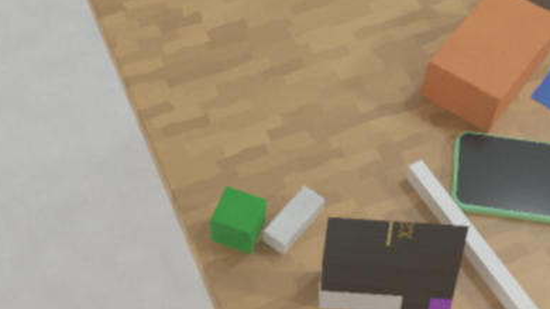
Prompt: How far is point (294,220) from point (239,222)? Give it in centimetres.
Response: 4.6

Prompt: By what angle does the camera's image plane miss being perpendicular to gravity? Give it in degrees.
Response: 34

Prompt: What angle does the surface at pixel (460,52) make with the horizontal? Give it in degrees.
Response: 0

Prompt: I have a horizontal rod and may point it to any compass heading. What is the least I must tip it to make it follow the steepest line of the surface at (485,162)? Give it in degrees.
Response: 0

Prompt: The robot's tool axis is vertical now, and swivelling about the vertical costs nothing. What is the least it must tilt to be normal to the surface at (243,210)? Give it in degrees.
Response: 0

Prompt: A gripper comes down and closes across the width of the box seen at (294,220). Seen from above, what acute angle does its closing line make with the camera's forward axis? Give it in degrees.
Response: 52

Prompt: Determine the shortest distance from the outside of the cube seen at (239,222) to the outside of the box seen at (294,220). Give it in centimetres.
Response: 0.4

